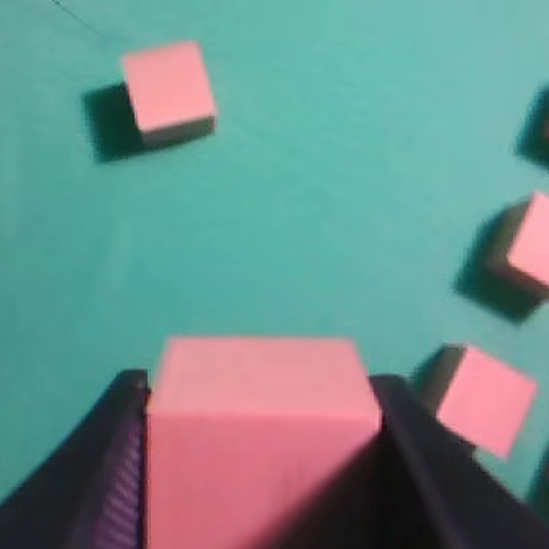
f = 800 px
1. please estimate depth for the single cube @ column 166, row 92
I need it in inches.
around 12.2 in
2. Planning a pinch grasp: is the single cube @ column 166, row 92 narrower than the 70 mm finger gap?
yes
